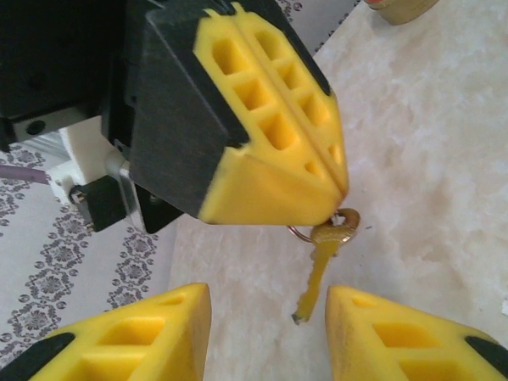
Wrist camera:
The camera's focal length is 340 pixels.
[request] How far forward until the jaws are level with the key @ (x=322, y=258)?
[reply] Roughly 0.014m.
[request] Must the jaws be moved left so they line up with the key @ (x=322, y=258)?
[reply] No
